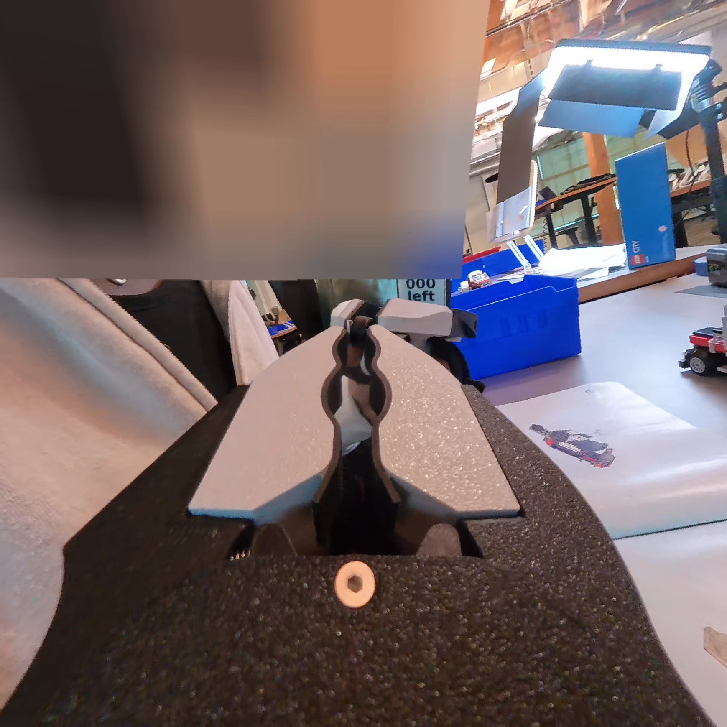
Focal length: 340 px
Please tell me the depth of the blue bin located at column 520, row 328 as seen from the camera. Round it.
~0.45 m
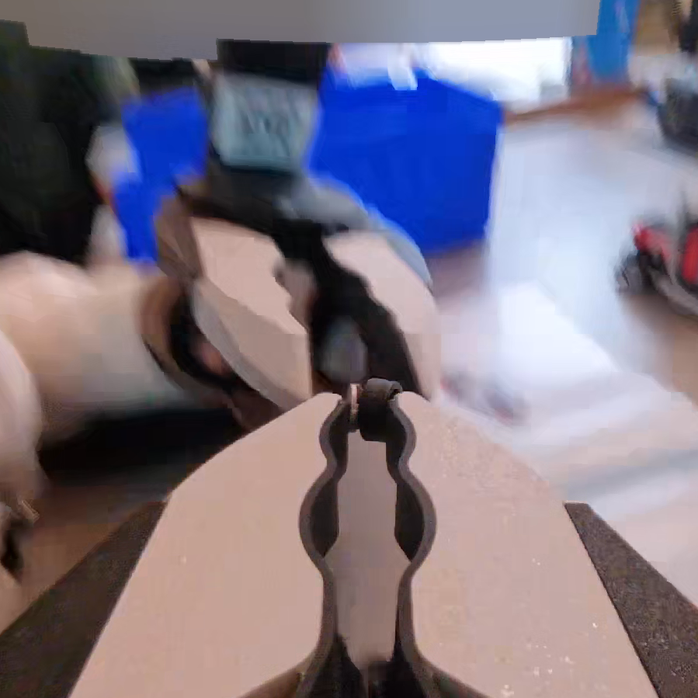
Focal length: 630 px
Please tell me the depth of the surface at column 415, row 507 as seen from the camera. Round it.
~0.09 m
